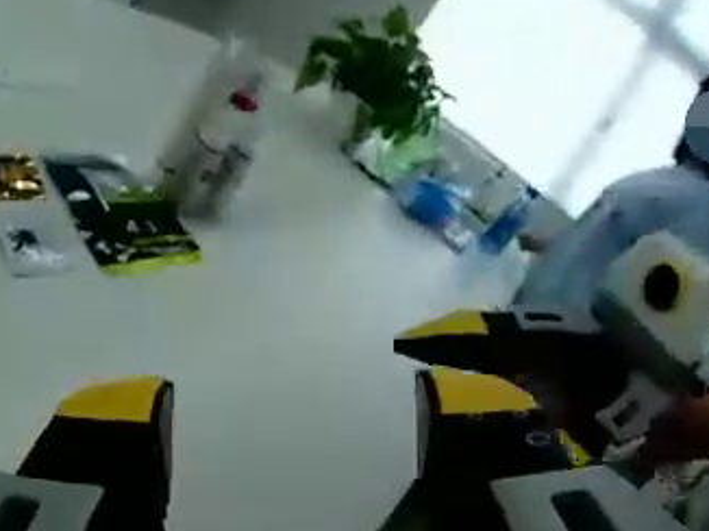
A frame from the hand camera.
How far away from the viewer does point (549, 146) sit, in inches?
88.3 inches
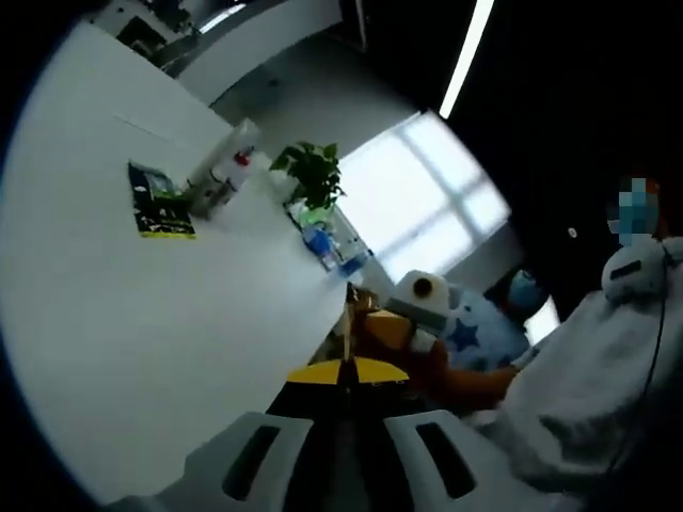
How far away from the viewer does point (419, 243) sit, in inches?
94.5 inches
